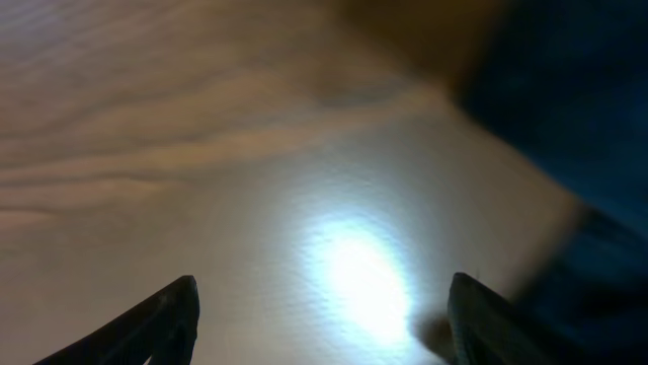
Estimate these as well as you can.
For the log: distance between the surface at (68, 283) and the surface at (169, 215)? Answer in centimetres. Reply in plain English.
Straight-line distance, the surface at (68, 283) to the surface at (169, 215): 11.0 centimetres.
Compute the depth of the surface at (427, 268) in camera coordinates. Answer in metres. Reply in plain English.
In camera coordinates, the surface at (427, 268) has a depth of 0.165 metres.
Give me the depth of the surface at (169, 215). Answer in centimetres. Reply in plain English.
The depth of the surface at (169, 215) is 19.2 centimetres.
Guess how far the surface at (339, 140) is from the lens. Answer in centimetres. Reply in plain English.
From the viewpoint of this photo, the surface at (339, 140) is 15.6 centimetres away.
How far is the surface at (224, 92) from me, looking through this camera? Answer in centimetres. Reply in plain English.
The depth of the surface at (224, 92) is 16.2 centimetres.
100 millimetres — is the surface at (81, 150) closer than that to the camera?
no
